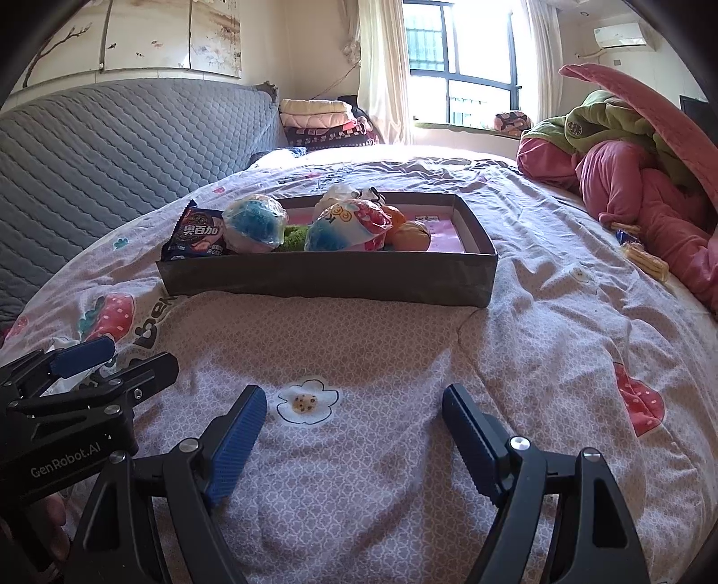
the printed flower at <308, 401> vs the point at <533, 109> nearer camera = printed flower at <308, 401>
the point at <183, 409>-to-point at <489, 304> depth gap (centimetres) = 5
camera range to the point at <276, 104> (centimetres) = 140
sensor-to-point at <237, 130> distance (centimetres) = 108
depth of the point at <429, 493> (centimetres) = 9
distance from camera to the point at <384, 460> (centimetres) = 10
